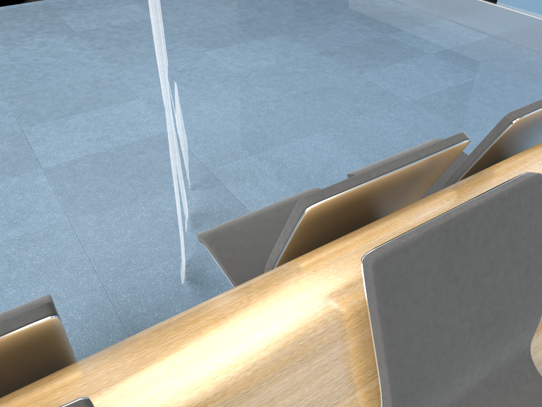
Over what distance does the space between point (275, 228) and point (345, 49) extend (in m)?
2.73

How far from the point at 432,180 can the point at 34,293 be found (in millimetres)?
1551

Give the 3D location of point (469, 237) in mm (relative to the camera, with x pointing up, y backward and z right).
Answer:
(-66, -962, 386)

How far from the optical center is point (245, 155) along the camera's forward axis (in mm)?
2724

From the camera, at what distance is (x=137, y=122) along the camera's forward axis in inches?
118

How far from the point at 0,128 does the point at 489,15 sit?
3865 millimetres

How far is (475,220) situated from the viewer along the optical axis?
962 millimetres

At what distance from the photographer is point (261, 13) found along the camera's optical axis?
4652mm

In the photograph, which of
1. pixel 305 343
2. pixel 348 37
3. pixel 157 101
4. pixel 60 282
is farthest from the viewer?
pixel 348 37

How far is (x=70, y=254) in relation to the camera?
2.10m

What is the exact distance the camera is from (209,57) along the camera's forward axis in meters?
3.81

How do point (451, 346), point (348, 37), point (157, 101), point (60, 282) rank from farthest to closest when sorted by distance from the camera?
1. point (348, 37)
2. point (157, 101)
3. point (60, 282)
4. point (451, 346)

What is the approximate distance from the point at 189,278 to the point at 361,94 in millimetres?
1924

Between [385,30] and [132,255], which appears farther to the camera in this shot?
[385,30]

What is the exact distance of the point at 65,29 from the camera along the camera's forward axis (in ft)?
14.0

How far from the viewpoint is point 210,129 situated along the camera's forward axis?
9.66 ft

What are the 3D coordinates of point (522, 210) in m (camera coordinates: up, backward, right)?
(-0.02, -1.04, 0.53)

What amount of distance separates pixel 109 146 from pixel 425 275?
2.27 m

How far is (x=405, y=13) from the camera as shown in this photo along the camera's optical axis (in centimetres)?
468

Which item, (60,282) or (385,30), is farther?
(385,30)

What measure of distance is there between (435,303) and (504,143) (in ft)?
2.16

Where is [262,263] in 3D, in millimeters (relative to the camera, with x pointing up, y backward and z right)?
(-186, -1531, -25)

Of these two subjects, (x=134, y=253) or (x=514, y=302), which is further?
(x=134, y=253)
